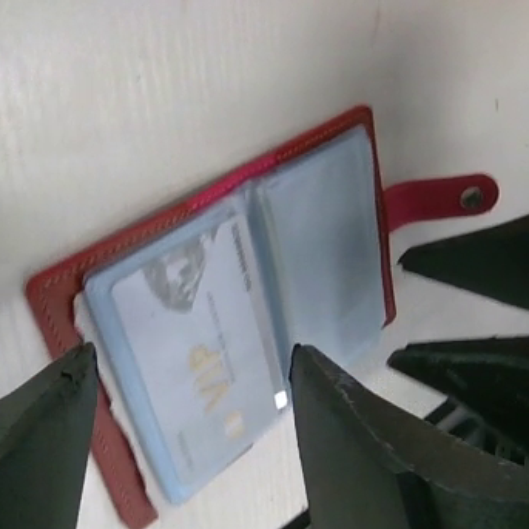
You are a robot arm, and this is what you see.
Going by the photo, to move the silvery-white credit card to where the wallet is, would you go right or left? right
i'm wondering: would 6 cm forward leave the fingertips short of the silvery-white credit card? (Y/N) N
